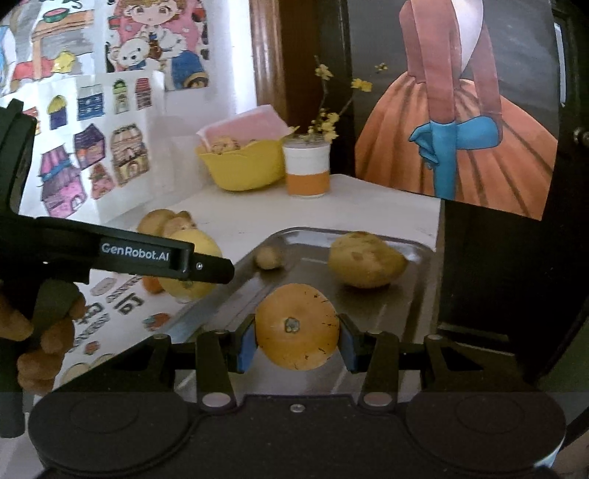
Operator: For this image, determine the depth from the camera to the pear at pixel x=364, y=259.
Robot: About 9.1 in.
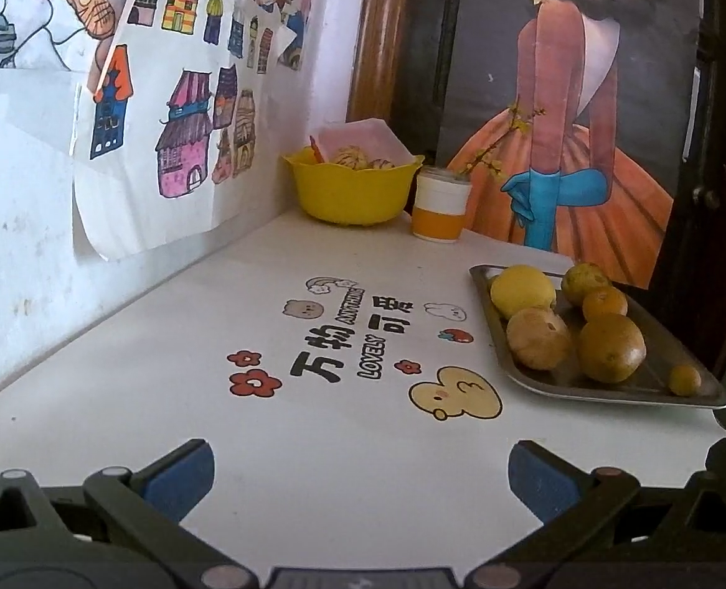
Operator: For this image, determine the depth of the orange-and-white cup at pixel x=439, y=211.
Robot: About 26.5 in.
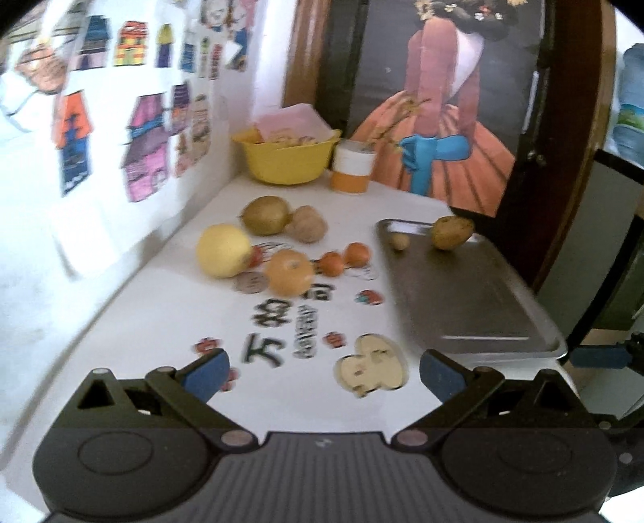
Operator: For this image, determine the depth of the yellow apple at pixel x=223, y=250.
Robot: About 11.1 in.
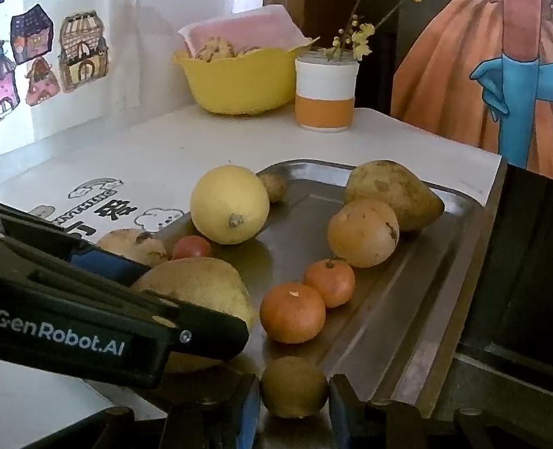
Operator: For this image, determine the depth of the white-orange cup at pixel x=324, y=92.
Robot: About 20.2 in.
